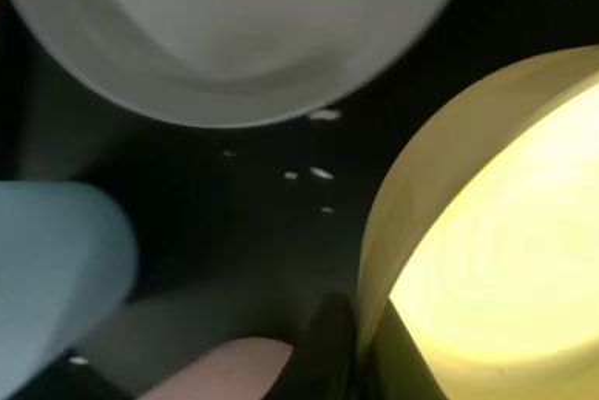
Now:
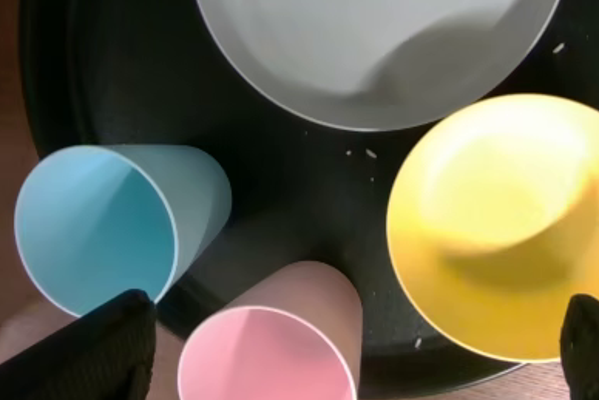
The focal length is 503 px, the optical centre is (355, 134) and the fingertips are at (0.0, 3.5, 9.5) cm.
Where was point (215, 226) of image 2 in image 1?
[92, 307]
